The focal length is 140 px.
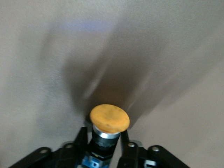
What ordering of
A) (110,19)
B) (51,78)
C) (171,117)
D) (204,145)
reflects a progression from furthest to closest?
(204,145) → (171,117) → (51,78) → (110,19)

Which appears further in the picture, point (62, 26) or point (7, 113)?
point (7, 113)

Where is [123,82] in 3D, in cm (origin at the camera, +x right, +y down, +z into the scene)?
(1.1, -0.2, 13.6)

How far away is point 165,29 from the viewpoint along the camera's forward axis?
116mm

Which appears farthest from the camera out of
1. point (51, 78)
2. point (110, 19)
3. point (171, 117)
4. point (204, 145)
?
point (204, 145)

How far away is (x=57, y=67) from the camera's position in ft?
0.412

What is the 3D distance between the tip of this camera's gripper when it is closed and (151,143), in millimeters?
65

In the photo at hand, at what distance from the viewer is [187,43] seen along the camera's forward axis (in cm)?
12.2

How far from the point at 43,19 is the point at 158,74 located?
0.113 m

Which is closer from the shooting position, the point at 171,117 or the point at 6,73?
the point at 6,73

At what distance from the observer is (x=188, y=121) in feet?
0.536

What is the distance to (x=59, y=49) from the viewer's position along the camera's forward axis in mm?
119

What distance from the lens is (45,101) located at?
14.1 cm

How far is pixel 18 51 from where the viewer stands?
0.117 metres

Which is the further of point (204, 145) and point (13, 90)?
point (204, 145)

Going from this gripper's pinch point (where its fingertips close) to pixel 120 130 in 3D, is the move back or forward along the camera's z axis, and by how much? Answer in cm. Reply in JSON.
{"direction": "back", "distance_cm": 4.1}

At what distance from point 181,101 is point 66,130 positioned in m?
0.137

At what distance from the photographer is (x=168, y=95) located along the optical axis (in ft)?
0.478

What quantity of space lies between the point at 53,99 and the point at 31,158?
0.058 m

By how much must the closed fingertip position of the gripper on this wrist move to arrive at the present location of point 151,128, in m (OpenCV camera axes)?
(0.058, -0.006, 0.001)

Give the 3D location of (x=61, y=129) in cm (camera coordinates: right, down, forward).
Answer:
(-6.0, 5.3, 15.9)

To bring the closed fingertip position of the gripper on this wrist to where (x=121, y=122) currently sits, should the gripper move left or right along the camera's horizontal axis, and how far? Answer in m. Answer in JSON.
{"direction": "right", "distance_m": 0.019}

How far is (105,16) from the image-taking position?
0.357ft

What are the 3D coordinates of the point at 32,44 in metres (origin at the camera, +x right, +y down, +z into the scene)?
(-0.069, -0.034, 0.115)

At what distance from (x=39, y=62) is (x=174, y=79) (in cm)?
13.1

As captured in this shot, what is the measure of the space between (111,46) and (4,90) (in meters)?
0.114

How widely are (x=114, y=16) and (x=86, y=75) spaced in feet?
0.189
